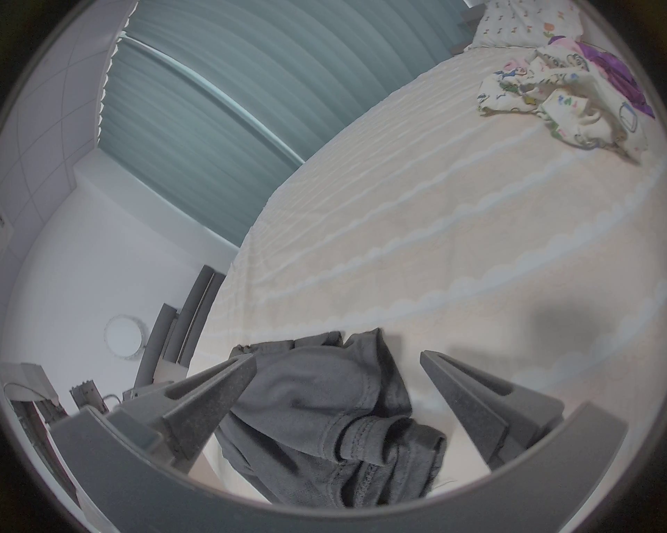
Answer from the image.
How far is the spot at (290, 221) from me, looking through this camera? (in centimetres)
I'd say 53.6 cm.
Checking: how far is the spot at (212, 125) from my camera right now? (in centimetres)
It's 108.6 cm away.
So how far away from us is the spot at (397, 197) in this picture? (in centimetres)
Around 23.7 cm.
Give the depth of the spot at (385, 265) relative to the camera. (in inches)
Somewhere near 7.6 in.
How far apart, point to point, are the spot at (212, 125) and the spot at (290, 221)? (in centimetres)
It comes to 148.1 cm.
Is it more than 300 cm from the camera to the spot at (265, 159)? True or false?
False
